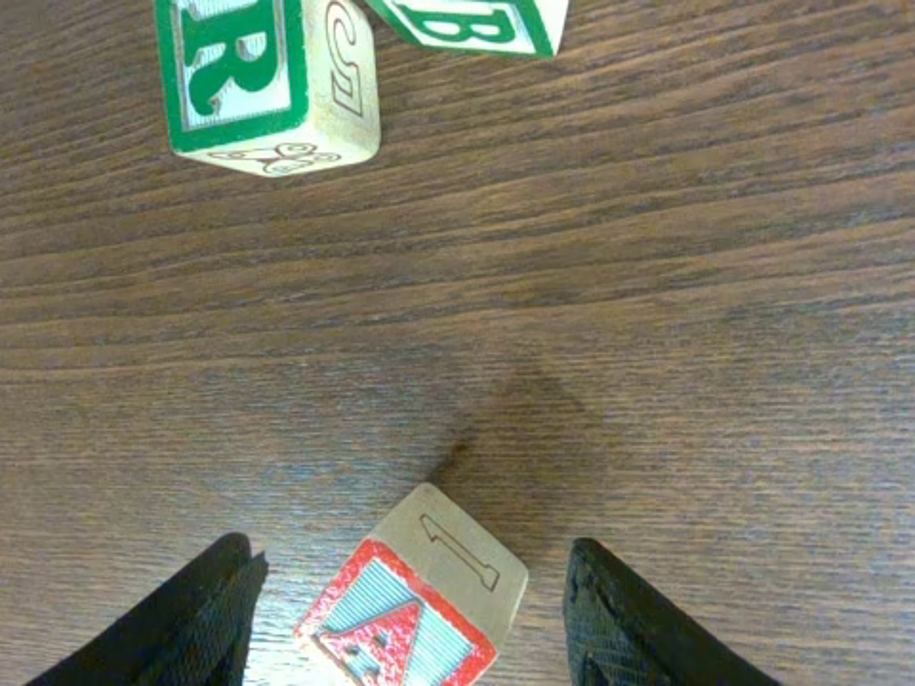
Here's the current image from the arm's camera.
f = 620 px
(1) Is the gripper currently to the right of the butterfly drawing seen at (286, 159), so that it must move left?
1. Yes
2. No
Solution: 1
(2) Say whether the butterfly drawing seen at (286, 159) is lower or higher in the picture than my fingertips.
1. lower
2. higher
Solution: 2
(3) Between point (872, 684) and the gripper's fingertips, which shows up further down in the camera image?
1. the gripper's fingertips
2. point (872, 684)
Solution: 2
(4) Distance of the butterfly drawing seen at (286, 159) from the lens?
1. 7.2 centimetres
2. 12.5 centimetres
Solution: 2
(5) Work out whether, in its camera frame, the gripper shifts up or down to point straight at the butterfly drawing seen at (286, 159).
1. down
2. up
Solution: 2
